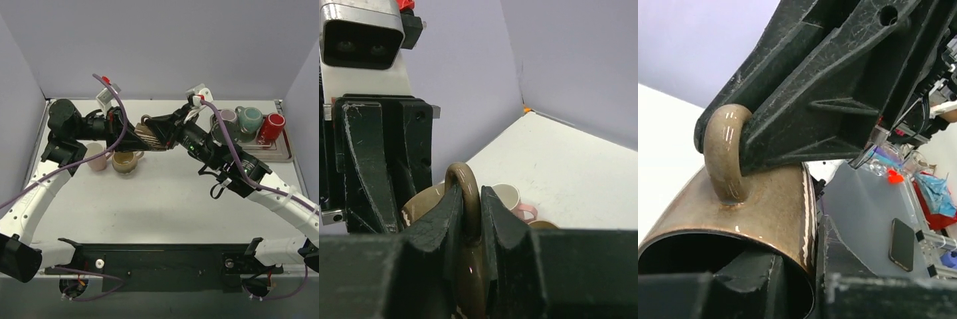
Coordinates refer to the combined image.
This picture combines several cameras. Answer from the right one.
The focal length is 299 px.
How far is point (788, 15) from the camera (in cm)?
11.8
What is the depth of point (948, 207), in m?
2.397
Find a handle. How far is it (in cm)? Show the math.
Position in the image: (726, 155)
Edges: (723, 202), (728, 104)
Size in the image = sqrt((728 - 723)**2 + (202 - 104)**2) = 98 px
Actual size ~ 3.3 cm
Depth = focal length * actual size / size in the image = 299 * 3.3 / 98 = 10.1 cm
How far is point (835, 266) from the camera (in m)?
0.081
